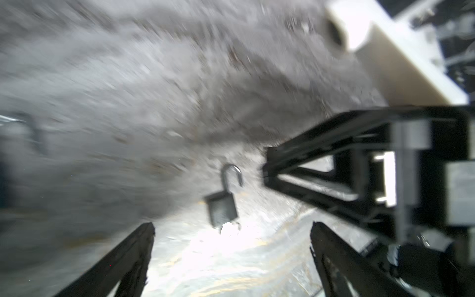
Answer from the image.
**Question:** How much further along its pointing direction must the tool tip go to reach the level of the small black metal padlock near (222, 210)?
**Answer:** ~83 mm.

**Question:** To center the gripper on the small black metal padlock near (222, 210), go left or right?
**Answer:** Left.

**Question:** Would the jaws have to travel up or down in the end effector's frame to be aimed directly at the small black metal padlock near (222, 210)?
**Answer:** Down.

